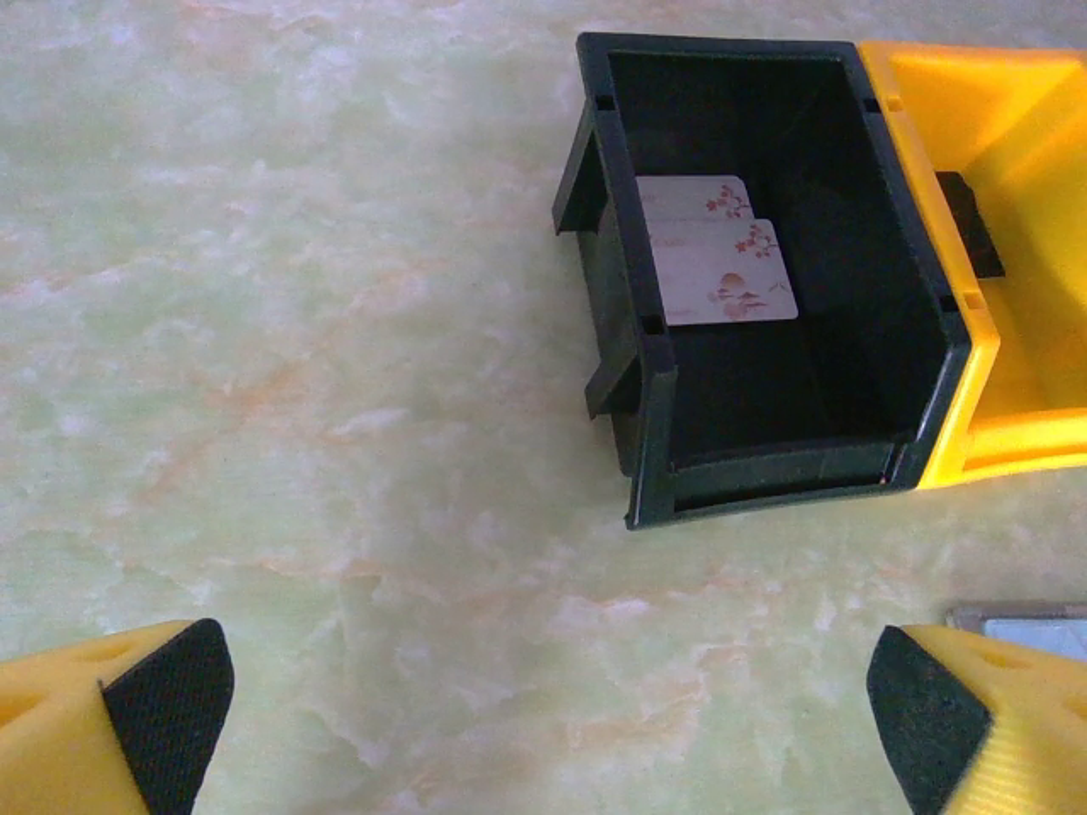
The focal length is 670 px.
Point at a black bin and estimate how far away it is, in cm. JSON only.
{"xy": [824, 403], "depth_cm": 29.8}
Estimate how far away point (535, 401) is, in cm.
28.1
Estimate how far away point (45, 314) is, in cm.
25.9
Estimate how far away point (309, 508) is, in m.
0.251
